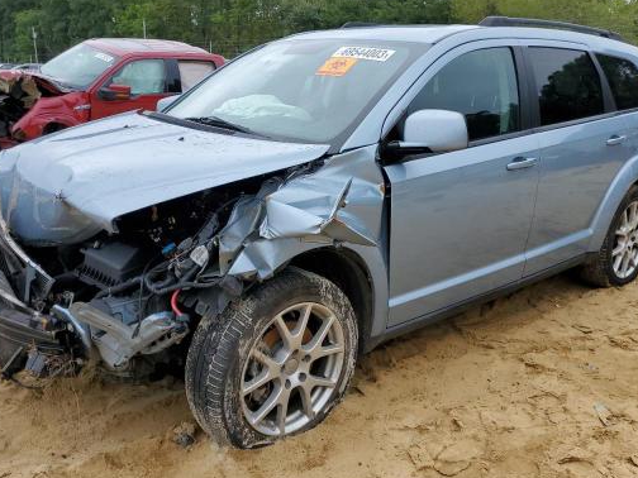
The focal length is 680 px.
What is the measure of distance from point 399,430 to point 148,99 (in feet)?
21.6

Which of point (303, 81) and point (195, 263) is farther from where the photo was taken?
point (303, 81)

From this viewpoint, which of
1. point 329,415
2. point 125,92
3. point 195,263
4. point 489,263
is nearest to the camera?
point 195,263

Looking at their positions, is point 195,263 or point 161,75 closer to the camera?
point 195,263

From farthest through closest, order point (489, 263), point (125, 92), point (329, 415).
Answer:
point (125, 92) > point (489, 263) > point (329, 415)

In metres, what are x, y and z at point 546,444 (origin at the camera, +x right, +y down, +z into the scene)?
(1.00, 0.91, 3.03)

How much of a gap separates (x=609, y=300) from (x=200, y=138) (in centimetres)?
316

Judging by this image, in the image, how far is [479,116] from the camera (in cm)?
355

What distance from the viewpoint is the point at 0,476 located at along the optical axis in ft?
8.81

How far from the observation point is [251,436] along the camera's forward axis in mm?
2767

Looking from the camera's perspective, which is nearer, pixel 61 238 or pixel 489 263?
pixel 61 238

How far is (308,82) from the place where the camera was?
11.4 feet

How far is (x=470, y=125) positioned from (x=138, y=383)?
2051 millimetres

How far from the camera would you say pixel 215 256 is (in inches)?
102

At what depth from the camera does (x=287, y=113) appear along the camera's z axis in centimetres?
335

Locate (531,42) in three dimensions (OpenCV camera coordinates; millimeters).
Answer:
(1236, -1149, 3959)

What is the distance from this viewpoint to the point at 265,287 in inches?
106

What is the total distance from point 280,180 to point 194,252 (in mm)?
482

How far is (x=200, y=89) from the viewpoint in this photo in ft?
13.3

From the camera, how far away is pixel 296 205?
8.78 ft

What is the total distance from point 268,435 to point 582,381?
5.86 feet

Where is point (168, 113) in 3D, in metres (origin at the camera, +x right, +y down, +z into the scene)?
(-0.87, -0.73, 3.89)

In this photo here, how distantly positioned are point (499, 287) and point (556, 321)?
0.78m
